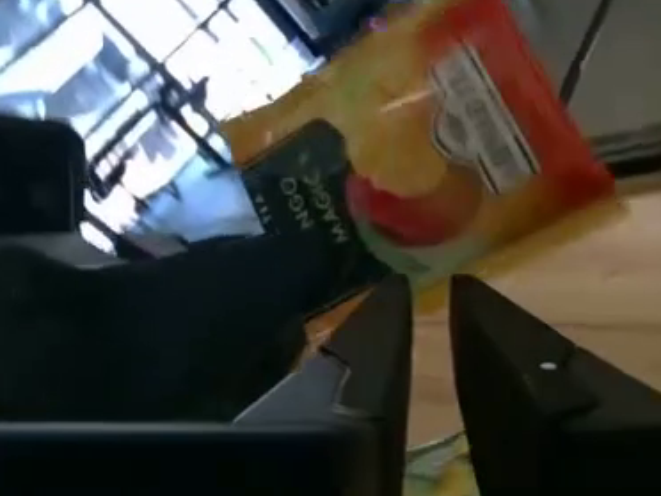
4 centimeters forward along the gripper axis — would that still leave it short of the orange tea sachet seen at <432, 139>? Nope
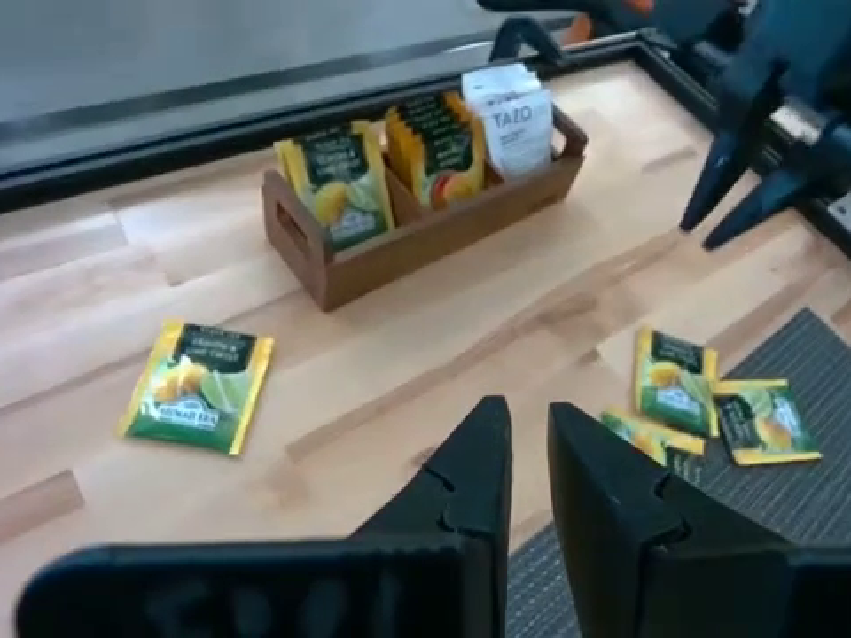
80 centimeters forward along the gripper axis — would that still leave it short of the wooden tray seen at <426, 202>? Nope
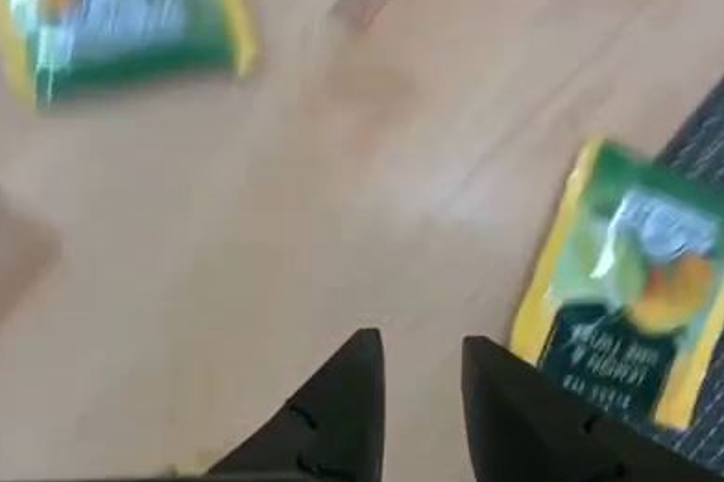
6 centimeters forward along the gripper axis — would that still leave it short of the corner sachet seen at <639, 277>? Yep
